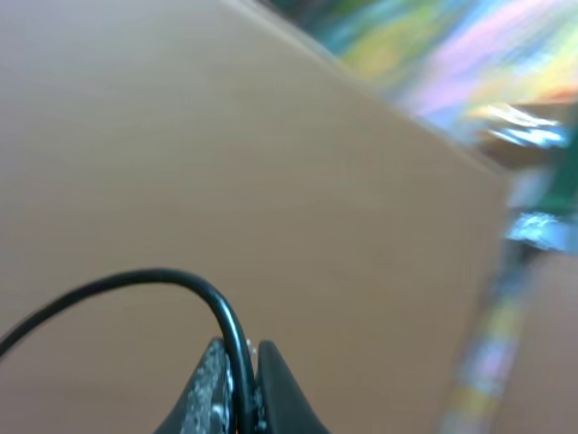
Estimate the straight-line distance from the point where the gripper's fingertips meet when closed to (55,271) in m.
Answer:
0.17

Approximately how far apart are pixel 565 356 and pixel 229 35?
0.41 meters

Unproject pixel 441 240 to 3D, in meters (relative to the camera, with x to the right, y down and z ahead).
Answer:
(0.133, 0.021, 0.358)

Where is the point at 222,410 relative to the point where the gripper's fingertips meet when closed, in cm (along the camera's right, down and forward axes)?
(-0.2, -0.4, -3.4)

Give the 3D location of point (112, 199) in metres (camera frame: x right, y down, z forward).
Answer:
(-0.104, -0.010, 0.222)

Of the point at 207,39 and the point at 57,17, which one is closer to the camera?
the point at 57,17

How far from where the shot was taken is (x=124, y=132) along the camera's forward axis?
221 mm

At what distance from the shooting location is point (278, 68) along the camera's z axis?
0.26m

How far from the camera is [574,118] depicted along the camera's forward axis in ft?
1.47

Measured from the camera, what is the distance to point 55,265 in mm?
210

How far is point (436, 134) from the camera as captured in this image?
337 mm

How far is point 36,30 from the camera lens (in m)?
0.20

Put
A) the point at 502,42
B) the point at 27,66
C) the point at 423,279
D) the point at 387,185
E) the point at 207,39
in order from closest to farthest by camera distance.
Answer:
1. the point at 27,66
2. the point at 207,39
3. the point at 387,185
4. the point at 423,279
5. the point at 502,42

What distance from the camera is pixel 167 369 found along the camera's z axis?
248 mm

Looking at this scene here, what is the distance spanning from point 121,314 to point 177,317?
0.04 meters

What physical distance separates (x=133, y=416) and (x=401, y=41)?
76.7cm

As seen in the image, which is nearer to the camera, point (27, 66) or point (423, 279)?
point (27, 66)

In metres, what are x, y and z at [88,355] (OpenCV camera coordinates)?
(-0.120, 0.083, 0.223)

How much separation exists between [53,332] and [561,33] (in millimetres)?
629

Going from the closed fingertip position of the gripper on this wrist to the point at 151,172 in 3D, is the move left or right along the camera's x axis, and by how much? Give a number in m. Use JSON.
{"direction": "left", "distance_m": 0.075}

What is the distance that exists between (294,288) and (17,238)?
18.1cm

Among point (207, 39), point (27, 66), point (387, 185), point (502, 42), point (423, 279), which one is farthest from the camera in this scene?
point (502, 42)

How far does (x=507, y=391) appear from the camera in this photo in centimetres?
41.4

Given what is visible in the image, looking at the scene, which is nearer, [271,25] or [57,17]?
[57,17]

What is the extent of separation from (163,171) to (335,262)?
0.15 metres

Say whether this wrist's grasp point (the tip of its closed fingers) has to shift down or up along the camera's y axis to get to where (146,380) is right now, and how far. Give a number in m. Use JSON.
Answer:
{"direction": "down", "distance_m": 0.070}

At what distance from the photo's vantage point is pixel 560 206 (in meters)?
0.43
